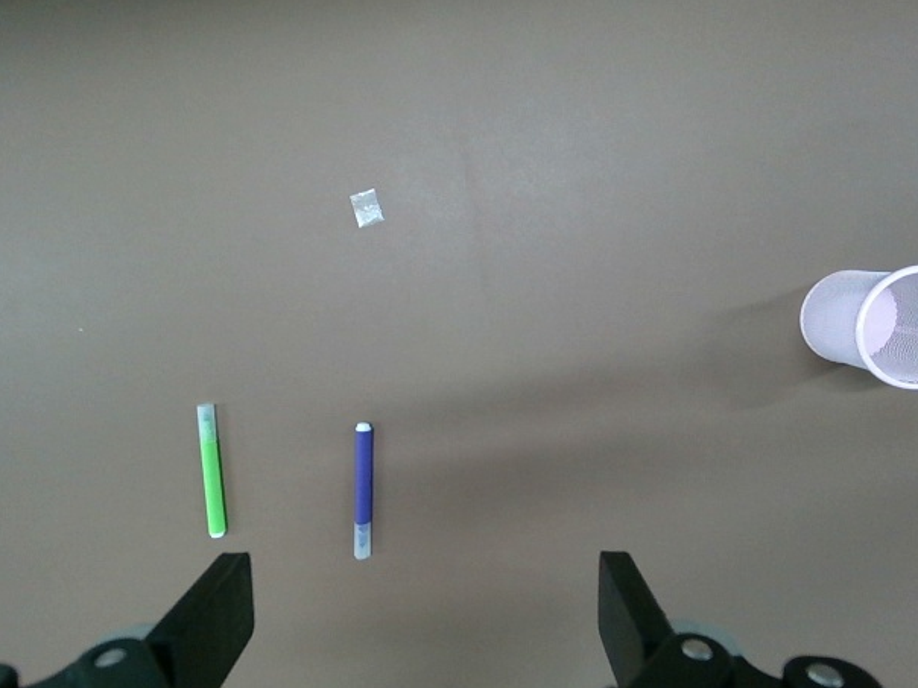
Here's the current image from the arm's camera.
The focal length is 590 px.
Straight-line range from the fingertips to the purple pen seen at <362, 432>: thirty-nine centimetres.
